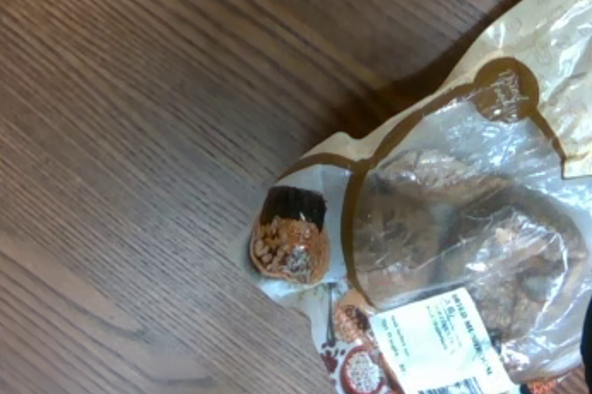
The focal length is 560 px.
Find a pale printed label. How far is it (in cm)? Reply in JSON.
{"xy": [438, 352], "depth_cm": 20.8}
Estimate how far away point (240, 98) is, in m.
0.23
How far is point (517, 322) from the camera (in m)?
0.20
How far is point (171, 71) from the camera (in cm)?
23.5
